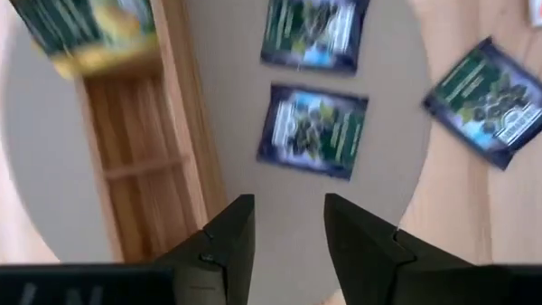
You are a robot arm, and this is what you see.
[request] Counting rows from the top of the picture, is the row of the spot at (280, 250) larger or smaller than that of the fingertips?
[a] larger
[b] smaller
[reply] a
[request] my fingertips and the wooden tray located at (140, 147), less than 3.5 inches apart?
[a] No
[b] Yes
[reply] a
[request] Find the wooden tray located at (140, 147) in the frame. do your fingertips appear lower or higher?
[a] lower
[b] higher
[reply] a
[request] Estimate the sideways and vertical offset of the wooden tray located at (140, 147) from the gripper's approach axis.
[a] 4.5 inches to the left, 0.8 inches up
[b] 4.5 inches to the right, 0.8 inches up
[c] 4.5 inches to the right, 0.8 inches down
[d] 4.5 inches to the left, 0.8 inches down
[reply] d
